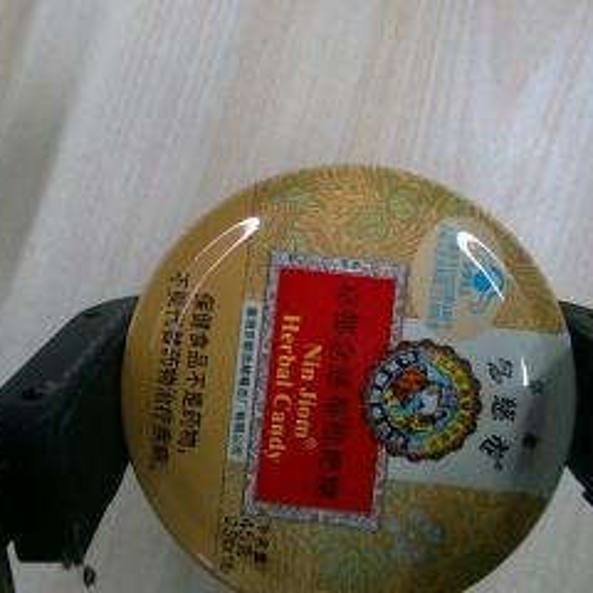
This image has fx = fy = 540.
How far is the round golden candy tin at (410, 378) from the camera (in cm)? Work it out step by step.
Real size ≈ 6.7 cm
Opposite edges: (124, 378), (571, 378)
Size in the image = 571 − 124 = 447 px
Distance = focal length × real size ÷ size in the image = 540 × 6.7 ÷ 447 = 8.1 cm
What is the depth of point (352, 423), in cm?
7.8
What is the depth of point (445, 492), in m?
0.078
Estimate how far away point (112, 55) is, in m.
0.131
